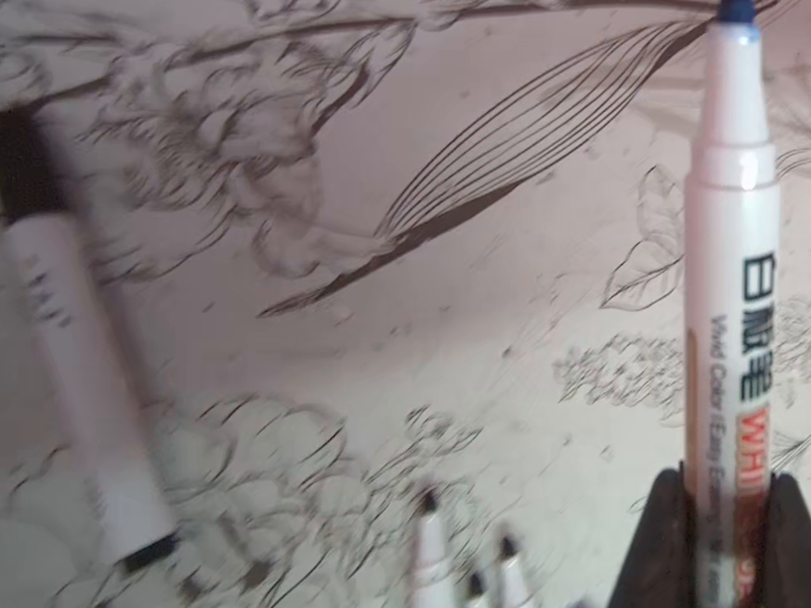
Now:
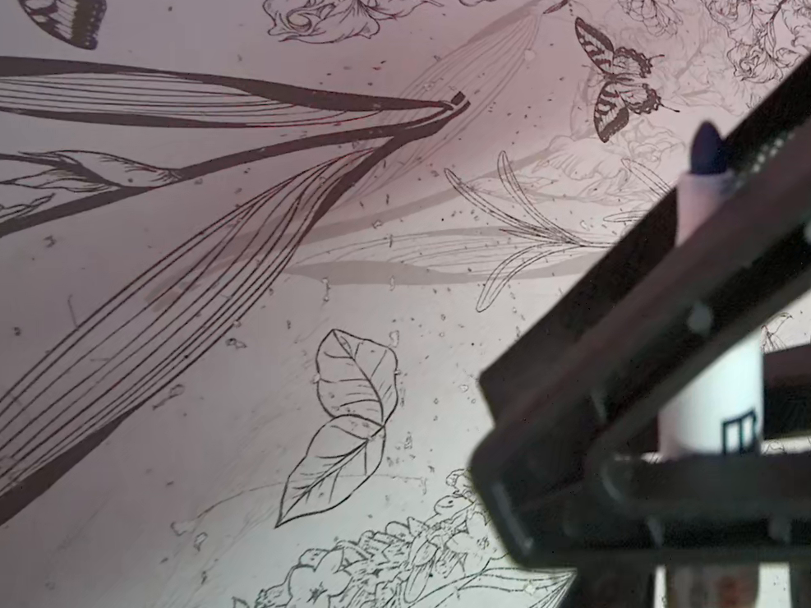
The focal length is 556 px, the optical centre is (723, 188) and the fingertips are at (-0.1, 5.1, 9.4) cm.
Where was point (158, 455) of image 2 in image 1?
[535, 221]
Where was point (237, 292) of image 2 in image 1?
[596, 112]
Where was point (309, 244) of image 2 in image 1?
[648, 89]
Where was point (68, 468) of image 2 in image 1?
[483, 208]
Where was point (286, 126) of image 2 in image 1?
out of view
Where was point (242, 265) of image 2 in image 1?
[602, 91]
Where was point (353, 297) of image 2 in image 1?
[672, 145]
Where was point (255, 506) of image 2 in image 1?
[589, 285]
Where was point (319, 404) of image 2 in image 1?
[638, 224]
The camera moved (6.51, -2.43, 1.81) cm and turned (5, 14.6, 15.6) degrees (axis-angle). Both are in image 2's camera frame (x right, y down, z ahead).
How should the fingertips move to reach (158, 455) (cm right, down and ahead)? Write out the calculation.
Match in image 1: (535, 221)
Lens distortion: small
Corrected for the turn = (535, 221) rotated by (-5, -14.6, -15.6) degrees = (382, 355)
Shift in x = 382 - 158 = 224 px
Pixels from centre = 382 - 723 = -341 px
Depth = (focal length · move right - pixels from centre · move ahead) / shift = (556 · 6.51 - (-341) · 1.81) / 224 = (3619.56 - (-617.21)) / 224 = 4236.77 / 224 = 18.9 cm
Right of the camera ≈ -19.3 cm
Down from the camera ≈ 8.5 cm
From the fingertips = (right, down, depth) - fingertips = (-19.3, 8.5, 18.9) - (-0.1, 5.1, 9.4) = (-19.2, 3.4, 9.5) cm
If I closed now, would that point be between the fingertips? no
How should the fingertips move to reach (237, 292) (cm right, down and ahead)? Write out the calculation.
Match in image 1: (596, 112)
Lens distortion: small
Corrected for the turn = (596, 112) rotated by (-5, -14.6, -15.6) degrees = (426, 216)
Shift in x = 426 - 237 = 189 px
Pixels from centre = 426 - 723 = -297 px
Depth = (focal length · move right - pixels from centre · move ahead) / shift = (556 · 6.51 - (-297) · 1.81) / 189 = (3619.56 - (-537.57)) / 189 = 4157.13 / 189 = 22.0 cm
Right of the camera ≈ -19.2 cm
Down from the camera ≈ 3.8 cm
From the fingertips = (right, down, depth) - fingertips = (-19.2, 3.8, 22.0) - (-0.1, 5.1, 9.4) = (-19.1, -1.3, 12.6) cm
If I closed now, would that point be between the fingertips? no
